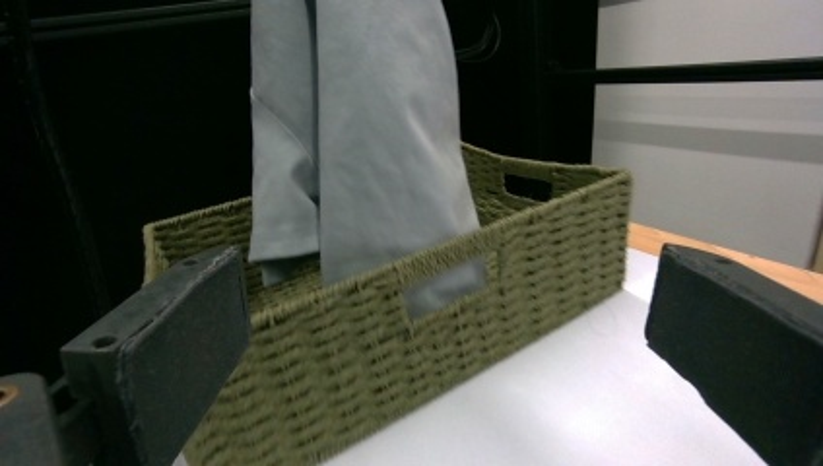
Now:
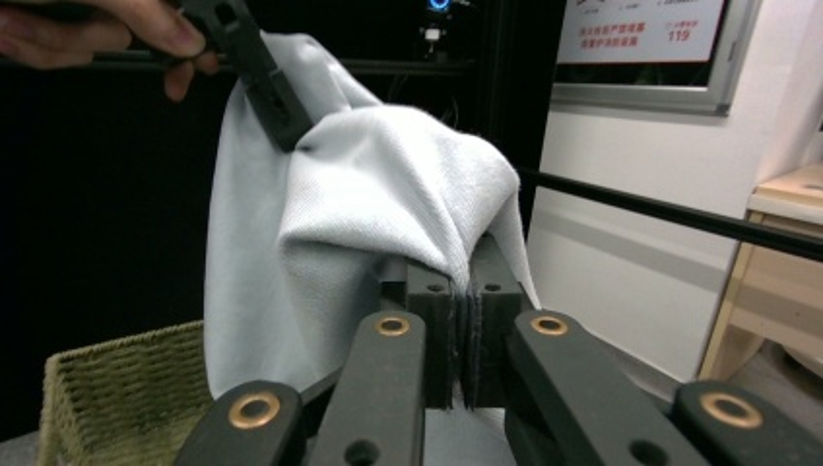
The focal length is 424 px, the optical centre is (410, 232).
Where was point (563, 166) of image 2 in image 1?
[623, 57]
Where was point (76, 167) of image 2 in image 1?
[147, 128]
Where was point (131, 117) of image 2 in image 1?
[184, 73]
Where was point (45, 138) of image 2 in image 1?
[116, 103]
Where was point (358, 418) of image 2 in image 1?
on the gripper
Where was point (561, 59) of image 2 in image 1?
out of view
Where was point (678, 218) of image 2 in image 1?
[770, 72]
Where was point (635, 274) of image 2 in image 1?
[722, 163]
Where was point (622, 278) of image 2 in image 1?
[706, 171]
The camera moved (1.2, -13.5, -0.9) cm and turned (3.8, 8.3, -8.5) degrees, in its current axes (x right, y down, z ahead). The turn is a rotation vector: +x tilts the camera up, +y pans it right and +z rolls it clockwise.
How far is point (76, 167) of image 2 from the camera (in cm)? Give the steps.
Match in image 1: (147, 128)
Lens distortion: small
With the camera's turn undone = (147, 128) rotated by (-3.8, -8.3, 8.5) degrees = (78, 102)
Parallax in y = 102 - 167 = -65 px
Pixels from centre = 102 - 232 = -130 px
Depth = (focal length · move down - pixels from centre · move ahead) / parallax = (424 · (-13.5) - (-130) · (-0.9)) / (-65) = (-5724 - 117) / (-65) = -5841 / (-65) = 89.9 cm
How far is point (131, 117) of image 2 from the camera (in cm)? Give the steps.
Match in image 1: (184, 73)
Lens distortion: small
With the camera's turn undone = (184, 73) rotated by (-3.8, -8.3, 8.5) degrees = (132, 54)
Parallax in y = 54 - 117 = -63 px
Pixels from centre = 54 - 232 = -178 px
Depth = (focal length · move down - pixels from centre · move ahead) / parallax = (424 · (-13.5) - (-178) · (-0.9)) / (-63) = (-5724 - 160.2) / (-63) = -5884.2 / (-63) = 93.4 cm
